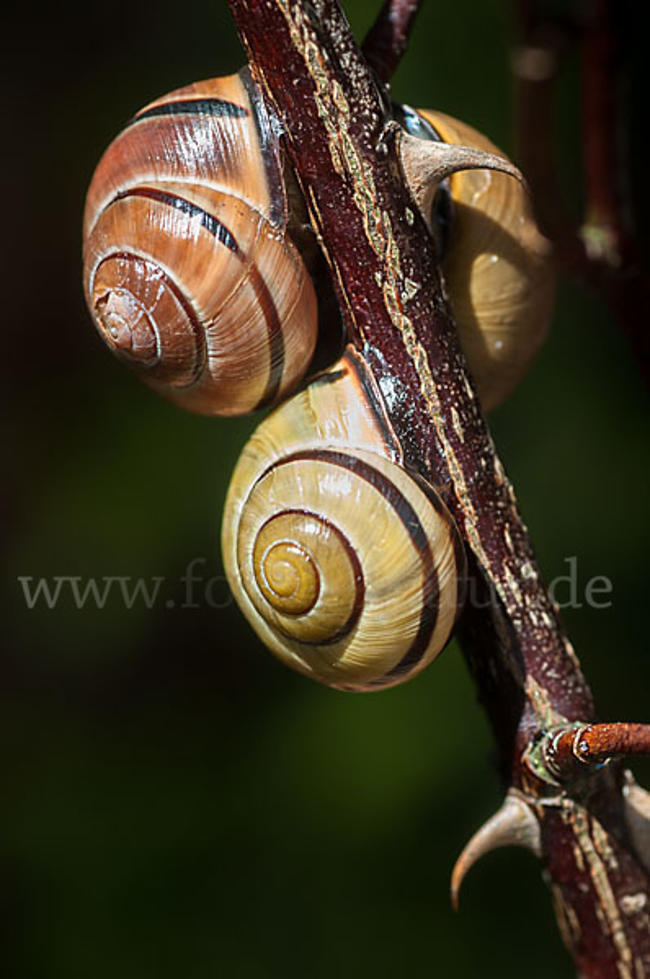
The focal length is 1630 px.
Please estimate the real-world length of the brown striped snail shell at pixel [201, 252], taking its longest visible dimension.
Answer: 0.8 in
Does the pale yellow snail shell at pixel [340, 540] fit in 0.2 in of space side to side?
Answer: no
